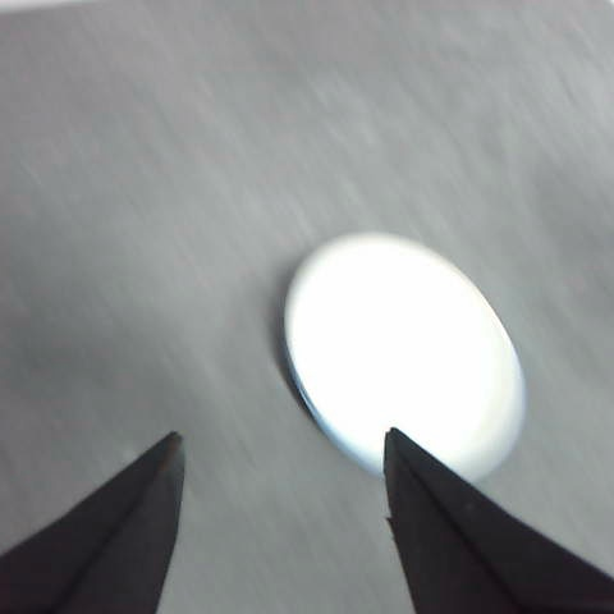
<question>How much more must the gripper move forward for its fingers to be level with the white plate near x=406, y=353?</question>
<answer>approximately 14 inches</answer>
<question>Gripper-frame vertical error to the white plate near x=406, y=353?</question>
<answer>down by 5 inches</answer>
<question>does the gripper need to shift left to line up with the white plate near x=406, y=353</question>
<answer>no</answer>
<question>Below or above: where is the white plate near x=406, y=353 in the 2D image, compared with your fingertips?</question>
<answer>above</answer>
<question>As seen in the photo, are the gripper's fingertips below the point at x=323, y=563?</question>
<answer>no</answer>
